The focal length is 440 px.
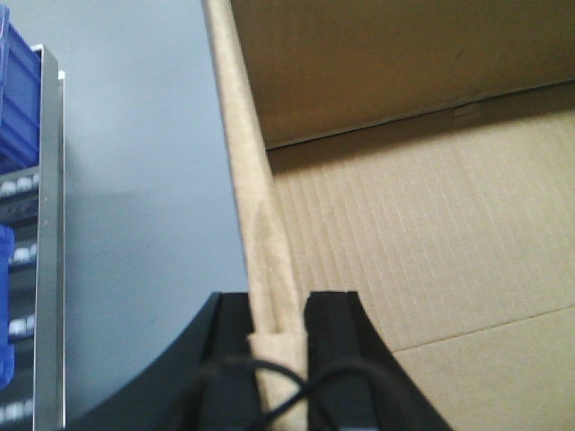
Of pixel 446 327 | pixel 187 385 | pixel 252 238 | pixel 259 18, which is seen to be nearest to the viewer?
pixel 187 385

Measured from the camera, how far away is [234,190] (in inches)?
4.54

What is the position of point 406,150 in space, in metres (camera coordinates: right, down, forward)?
(0.091, -0.032, 0.314)

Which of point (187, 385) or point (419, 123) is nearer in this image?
point (187, 385)

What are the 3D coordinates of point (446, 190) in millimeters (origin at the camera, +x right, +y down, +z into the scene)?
(120, -4, 315)

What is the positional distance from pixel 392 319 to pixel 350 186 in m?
0.095

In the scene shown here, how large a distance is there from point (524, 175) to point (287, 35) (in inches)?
8.24

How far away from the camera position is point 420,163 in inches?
12.35

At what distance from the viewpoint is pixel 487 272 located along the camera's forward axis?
0.972 feet

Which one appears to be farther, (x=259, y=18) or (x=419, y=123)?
(x=419, y=123)

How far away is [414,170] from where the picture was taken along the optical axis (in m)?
0.313

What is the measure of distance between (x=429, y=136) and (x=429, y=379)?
163 mm

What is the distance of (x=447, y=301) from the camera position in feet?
0.954

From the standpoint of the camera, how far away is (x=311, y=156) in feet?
1.082

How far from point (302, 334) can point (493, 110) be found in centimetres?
30.0

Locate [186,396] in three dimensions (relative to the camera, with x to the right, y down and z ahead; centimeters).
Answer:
(-1.5, 3.3, 7.3)

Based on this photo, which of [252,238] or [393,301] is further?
[393,301]

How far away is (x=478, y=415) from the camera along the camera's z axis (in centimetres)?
27.0

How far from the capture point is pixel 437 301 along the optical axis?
29.2 cm

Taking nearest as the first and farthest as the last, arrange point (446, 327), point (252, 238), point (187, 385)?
point (187, 385) → point (252, 238) → point (446, 327)

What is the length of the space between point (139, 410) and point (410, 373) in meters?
0.249

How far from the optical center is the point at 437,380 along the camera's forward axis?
27.8cm

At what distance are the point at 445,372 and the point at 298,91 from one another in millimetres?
199
